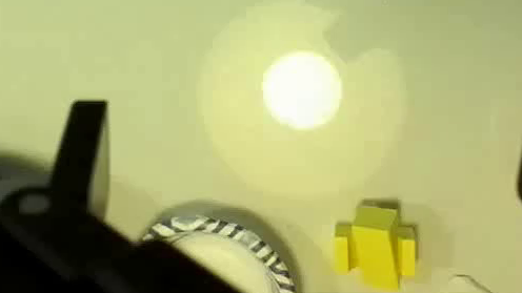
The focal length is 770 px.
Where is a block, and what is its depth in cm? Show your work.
Position in the image: (346, 262)
Endpoints: (340, 222), (346, 273)
Size in the image = sqrt((346 - 340)^2 + (273 - 222)^2) = 51 px
Physical size: about 3.9 cm
Depth = focal length * physical size / size in the image = 770 * 3.9 / 51 = 58.9 cm
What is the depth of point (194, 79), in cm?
64.2
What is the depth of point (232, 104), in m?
0.637
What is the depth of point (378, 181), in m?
0.618
